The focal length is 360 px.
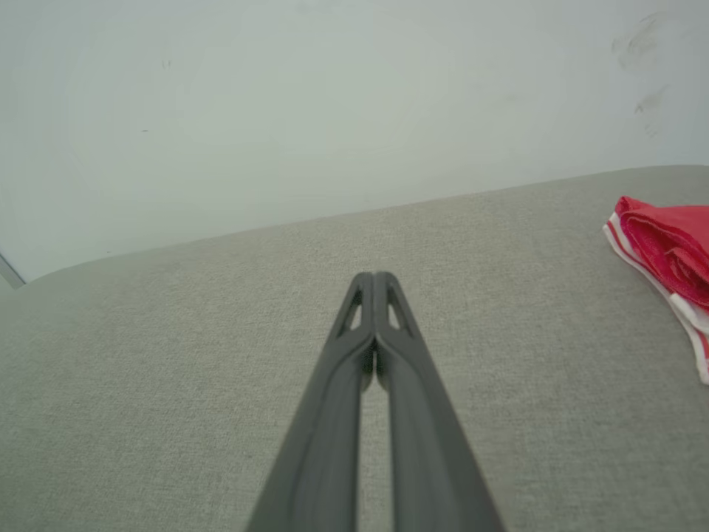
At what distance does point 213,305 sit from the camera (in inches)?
14.34

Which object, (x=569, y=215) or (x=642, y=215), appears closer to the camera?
(x=642, y=215)

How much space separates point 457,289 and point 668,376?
5.59 inches

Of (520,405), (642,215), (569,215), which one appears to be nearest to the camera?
(520,405)

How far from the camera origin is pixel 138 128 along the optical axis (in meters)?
0.69

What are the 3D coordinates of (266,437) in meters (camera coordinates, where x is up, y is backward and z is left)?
(-0.107, -0.227, 0.055)

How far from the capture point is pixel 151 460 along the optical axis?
237mm

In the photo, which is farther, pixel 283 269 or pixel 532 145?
pixel 532 145

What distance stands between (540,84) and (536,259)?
15.17 inches

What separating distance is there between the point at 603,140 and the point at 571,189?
0.848 feet

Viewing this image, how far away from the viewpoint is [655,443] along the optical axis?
167 millimetres

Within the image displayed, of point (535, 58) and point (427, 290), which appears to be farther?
point (535, 58)

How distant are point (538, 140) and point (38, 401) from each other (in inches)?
28.07

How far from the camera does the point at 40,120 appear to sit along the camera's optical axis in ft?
2.33

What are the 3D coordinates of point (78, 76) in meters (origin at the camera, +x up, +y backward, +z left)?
(0.344, -0.650, 0.501)

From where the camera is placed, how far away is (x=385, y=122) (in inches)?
23.79

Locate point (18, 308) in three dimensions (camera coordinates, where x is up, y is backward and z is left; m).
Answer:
(-0.061, -0.520, 0.482)

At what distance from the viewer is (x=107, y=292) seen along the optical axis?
46.9 centimetres

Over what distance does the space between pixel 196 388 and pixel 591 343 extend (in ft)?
0.91

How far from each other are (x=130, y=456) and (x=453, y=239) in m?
0.31

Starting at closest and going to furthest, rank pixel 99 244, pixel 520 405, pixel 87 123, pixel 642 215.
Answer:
pixel 520 405
pixel 642 215
pixel 87 123
pixel 99 244

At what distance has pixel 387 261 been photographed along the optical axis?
34.8 cm

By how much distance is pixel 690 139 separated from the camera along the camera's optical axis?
1.741ft
